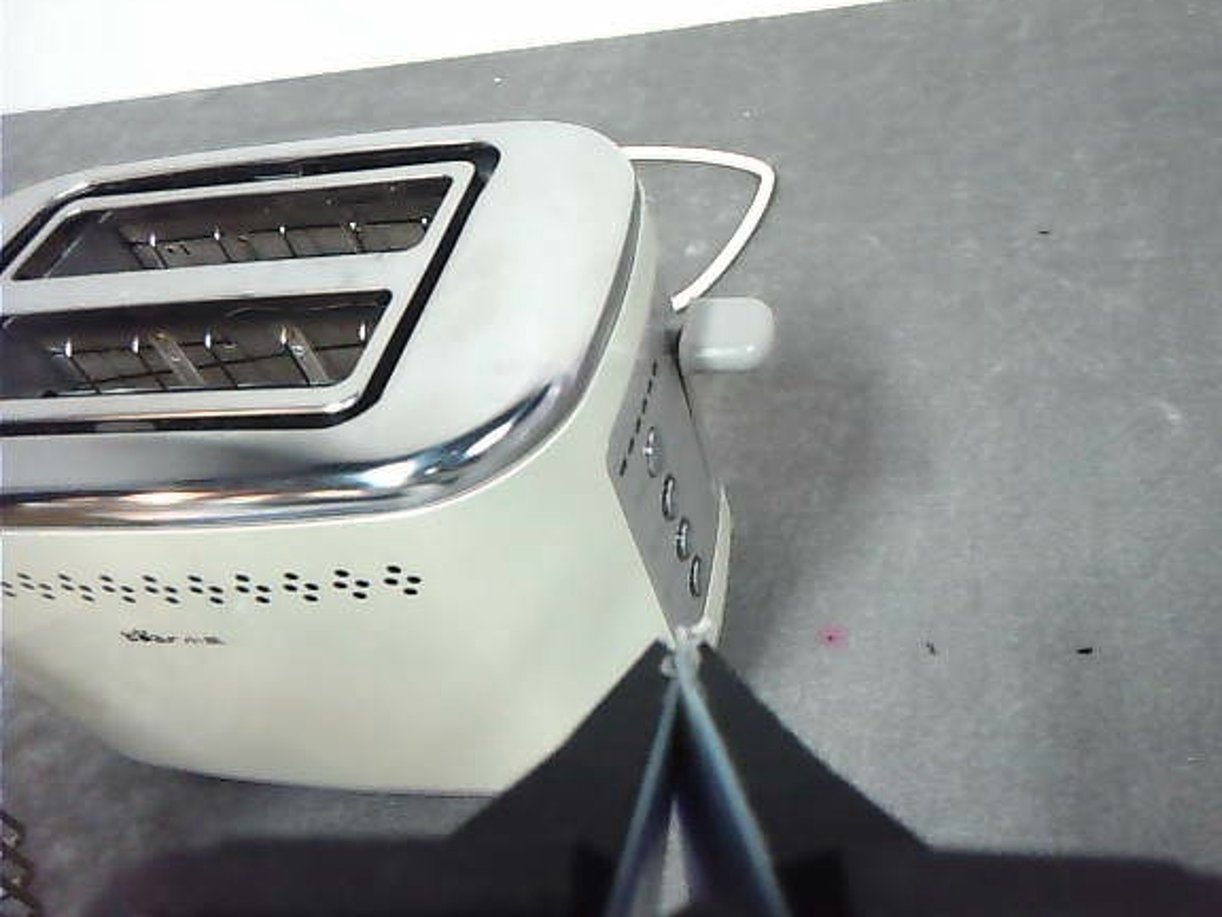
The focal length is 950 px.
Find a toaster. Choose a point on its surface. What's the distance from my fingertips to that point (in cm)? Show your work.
Where the fingertips would meet: pixel (694, 659), depth: about 13.4 cm
Toaster: pixel (365, 493), depth: about 21.2 cm
Ahead = object depth - fingertip depth = 21.2 - 13.4 = 7.8 cm
Right of the fingertips: about -7.3 cm
Down from the fingertips: about -2.2 cm
Distance = sqrt(ahead^2 + right^2 + down^2) = sqrt(7.8^2 + (-7.3)^2 + (-2.2)^2) = 10.9 cm
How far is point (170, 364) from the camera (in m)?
0.287
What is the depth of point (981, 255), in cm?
49.8
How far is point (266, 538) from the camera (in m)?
0.222
